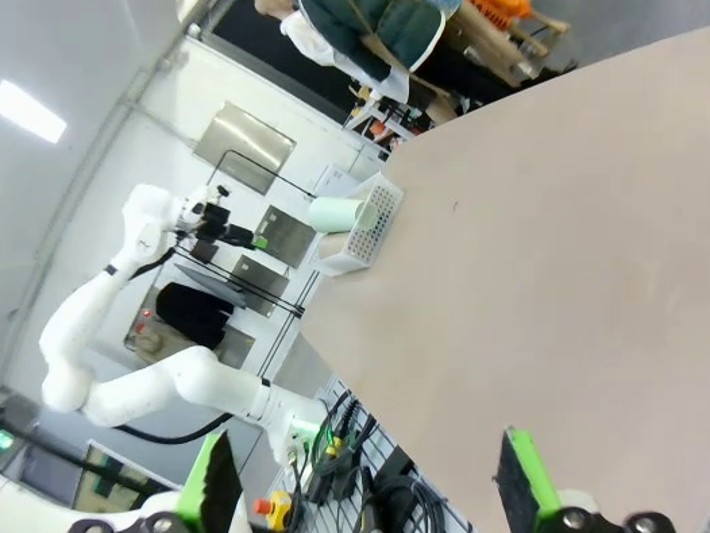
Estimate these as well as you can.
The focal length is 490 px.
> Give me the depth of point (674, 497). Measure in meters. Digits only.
0.253
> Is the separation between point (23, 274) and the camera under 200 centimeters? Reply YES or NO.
NO
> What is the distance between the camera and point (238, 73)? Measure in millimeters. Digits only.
4362
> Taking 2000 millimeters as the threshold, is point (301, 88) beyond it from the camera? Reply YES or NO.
YES
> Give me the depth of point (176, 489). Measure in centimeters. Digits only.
104.3
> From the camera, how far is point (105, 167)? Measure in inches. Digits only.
161.1
